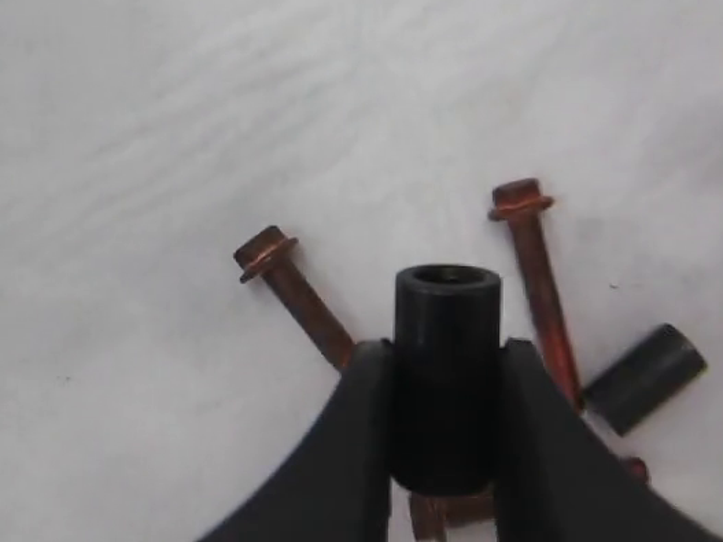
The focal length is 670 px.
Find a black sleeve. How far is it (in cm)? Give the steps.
Pixel: (447, 308)
Opposite edges: (444, 496), (448, 264)
Span in the image = √((448 − 444)² + (496 − 264)²) = 232 px
True span ≈ 3.8 cm
Distance from the camera = focal length × true span / span in the image = 670 × 3.8 / 232 = 11.0 cm
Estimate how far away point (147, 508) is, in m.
0.209
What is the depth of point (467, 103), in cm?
20.3
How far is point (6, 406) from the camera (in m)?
0.206
